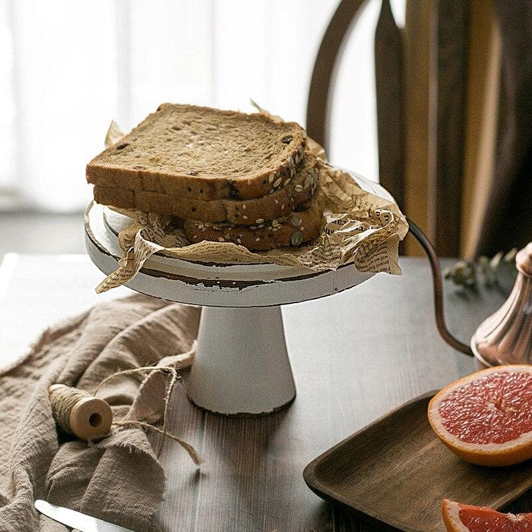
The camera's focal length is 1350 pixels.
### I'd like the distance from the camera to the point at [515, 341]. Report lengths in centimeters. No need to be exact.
84 cm

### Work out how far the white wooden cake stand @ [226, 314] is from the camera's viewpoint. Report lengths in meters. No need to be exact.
0.84 m

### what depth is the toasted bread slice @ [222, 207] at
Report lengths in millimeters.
805 mm

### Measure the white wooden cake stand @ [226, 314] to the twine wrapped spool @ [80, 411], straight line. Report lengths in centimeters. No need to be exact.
11 cm

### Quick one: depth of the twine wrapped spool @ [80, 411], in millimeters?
803 mm

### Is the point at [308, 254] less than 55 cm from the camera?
nope

